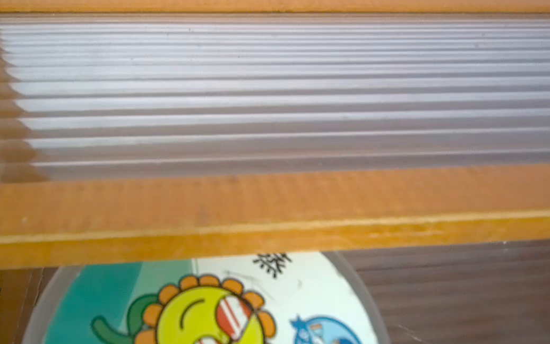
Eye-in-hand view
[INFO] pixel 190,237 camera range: 3.0 inches
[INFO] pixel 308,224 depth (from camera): 3.3 inches
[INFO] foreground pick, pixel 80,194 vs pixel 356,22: pixel 80,194
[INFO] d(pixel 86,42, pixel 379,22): 5.3 inches
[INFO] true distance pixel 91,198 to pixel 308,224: 2.0 inches
